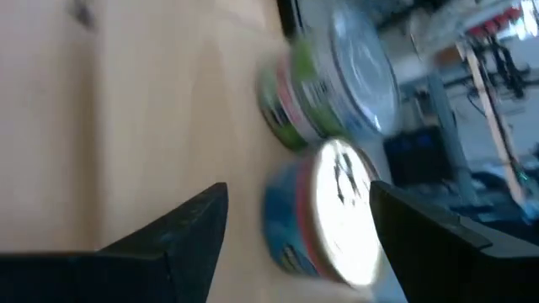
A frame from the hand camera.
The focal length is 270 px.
Prompt: 3 centimeters forward along the gripper axis — would that still leave it short of the blue tin located at (324,211)?
1. Yes 2. No
Response: 2. No

Prompt: Shift the hand to face the blue tin located at (324,211): how much over and up or down?
Response: right 1.6 centimeters; down 1.6 centimeters

